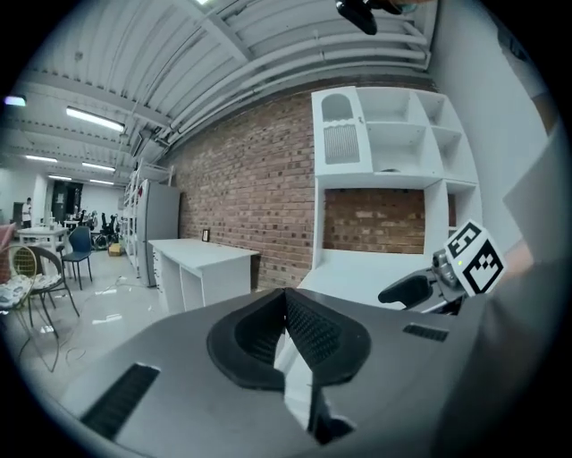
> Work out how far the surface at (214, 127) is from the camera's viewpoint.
5.4 feet
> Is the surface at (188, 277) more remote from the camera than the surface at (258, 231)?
No
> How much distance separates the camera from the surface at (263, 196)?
4.0 feet
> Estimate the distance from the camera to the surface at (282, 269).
3.7 feet
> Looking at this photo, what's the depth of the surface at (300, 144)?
3.6 feet
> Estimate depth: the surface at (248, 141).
4.4 feet
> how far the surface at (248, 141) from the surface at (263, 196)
2.3 feet
